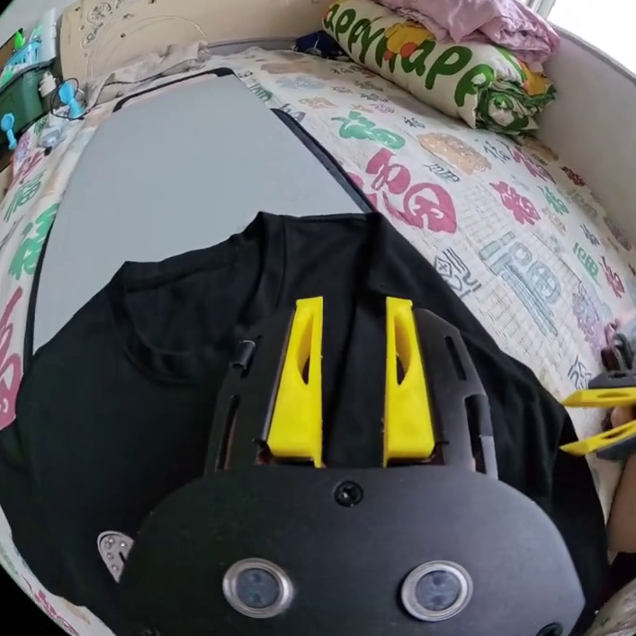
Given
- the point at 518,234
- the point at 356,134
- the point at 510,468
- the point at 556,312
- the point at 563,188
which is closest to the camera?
the point at 510,468

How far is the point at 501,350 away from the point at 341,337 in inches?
8.63

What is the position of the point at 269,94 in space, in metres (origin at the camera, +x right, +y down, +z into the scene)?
(-0.188, -0.711, 0.617)

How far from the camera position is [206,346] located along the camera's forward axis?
26.3cm

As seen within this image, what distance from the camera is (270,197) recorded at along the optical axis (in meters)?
0.366

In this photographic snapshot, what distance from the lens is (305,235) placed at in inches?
12.80

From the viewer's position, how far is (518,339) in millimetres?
309

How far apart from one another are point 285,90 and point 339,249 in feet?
2.516

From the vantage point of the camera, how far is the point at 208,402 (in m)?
0.241

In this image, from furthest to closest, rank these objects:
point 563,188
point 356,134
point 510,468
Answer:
1. point 563,188
2. point 356,134
3. point 510,468

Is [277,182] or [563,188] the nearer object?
[277,182]

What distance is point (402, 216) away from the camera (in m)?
0.393

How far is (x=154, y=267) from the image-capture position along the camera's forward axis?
0.299 m

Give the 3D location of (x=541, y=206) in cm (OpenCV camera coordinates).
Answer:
(65.1, -32.2, 50.8)

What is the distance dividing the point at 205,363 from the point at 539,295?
54.2cm

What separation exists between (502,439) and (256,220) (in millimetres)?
418

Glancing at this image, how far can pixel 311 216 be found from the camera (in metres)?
0.341

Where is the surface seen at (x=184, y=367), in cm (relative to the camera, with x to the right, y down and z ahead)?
(-14.2, 5.4, 25.1)

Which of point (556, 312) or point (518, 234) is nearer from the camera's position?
point (556, 312)

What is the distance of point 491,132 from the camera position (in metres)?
0.741

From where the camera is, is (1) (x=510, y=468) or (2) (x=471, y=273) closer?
(1) (x=510, y=468)

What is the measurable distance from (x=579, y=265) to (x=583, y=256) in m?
0.083

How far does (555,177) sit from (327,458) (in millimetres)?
1310
